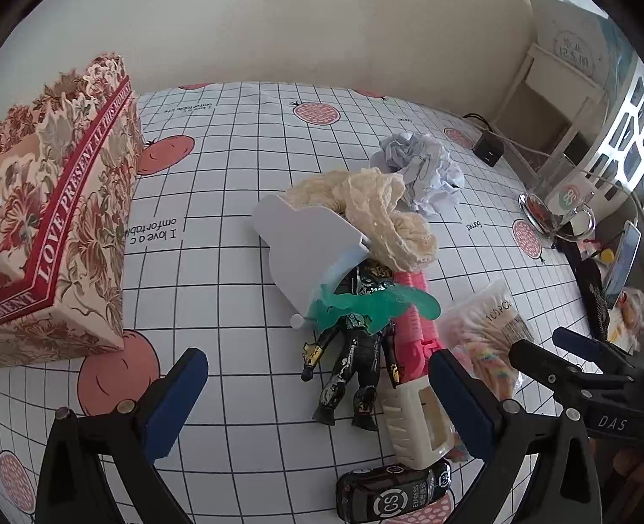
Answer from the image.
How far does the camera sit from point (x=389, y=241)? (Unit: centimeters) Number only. 13.9
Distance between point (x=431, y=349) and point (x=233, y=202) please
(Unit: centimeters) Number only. 18.0
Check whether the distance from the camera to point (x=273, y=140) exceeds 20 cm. Yes
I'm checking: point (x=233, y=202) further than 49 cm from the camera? No
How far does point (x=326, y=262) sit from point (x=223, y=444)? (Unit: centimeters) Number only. 11.7
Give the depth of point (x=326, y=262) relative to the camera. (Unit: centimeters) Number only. 13.7
